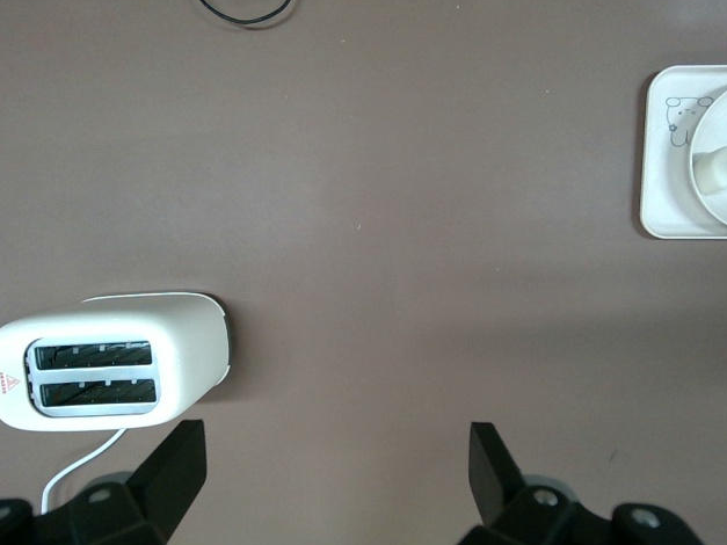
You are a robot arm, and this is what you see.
I'd like the distance from the camera to the spot at (603,473). Answer in centimeters. Format: JSON

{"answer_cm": 63.1}

Which has the lower depth value, the spot at (162,311) or the spot at (423,246)? Format: JSON

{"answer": "spot at (162,311)"}

In this picture, how far from the camera is the spot at (173,104)? Answer in centimeters. Format: JSON

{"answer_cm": 60.7}

What is the true 3D distance from the spot at (423,246) to the spot at (496,153)? Answer in centimeters. Format: JSON

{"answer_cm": 15.7}

Tell me if the spot at (393,26) is beyond 40 cm from the camera. Format: JSON

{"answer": true}

I'd like the distance from the camera to the spot at (496,153). Answer in centimeters. Format: JSON

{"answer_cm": 60.0}

